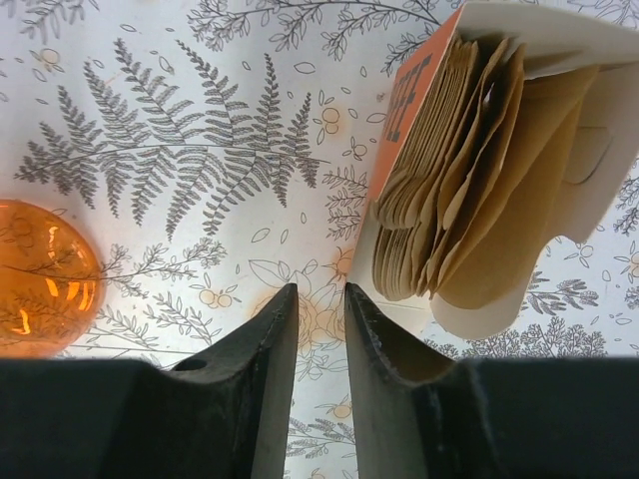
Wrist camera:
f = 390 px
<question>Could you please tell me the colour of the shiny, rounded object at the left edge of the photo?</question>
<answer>Translucent orange</answer>
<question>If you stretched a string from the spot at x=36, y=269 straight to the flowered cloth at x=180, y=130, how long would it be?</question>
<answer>Around 4.5 inches</answer>
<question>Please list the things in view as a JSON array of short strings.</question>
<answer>["open box of folded brown papers", "shiny orange rounded object", "plant-patterned tablecloth", "black gripper fingers"]</answer>
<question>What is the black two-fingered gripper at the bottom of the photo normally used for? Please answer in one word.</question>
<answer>Grasping</answer>
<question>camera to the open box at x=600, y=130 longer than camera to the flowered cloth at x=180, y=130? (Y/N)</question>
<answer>N</answer>
